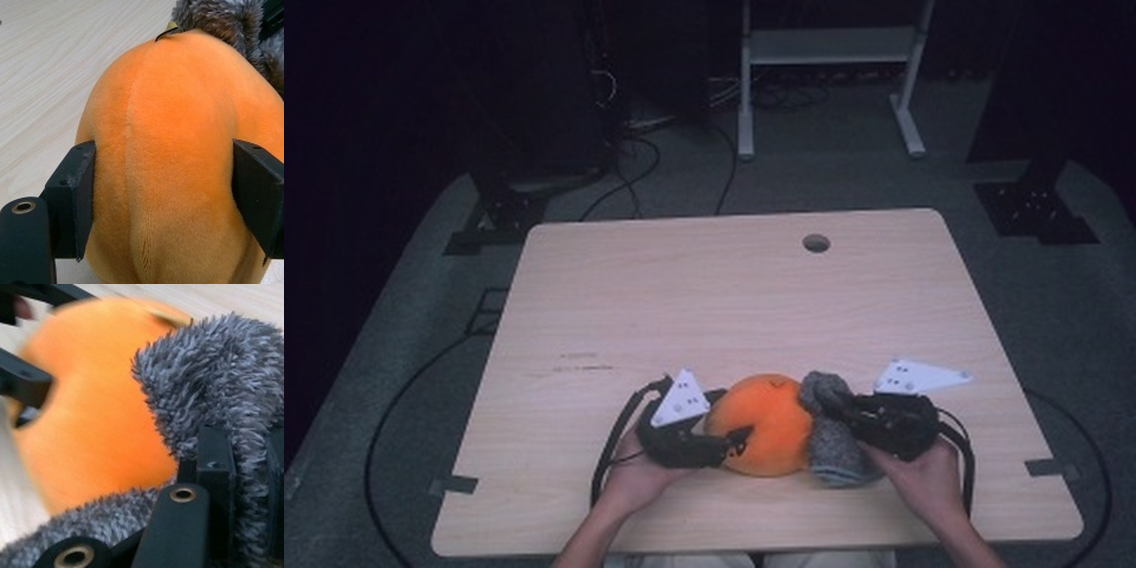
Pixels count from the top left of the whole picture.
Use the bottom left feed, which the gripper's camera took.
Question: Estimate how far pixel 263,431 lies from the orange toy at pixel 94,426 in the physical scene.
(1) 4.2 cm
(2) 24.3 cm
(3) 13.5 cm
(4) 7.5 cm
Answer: (4)

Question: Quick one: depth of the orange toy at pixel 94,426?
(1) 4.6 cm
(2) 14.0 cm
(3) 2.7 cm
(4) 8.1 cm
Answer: (2)

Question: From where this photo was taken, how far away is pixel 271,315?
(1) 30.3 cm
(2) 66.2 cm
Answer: (1)

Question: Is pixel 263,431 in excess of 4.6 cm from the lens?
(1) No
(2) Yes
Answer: (2)

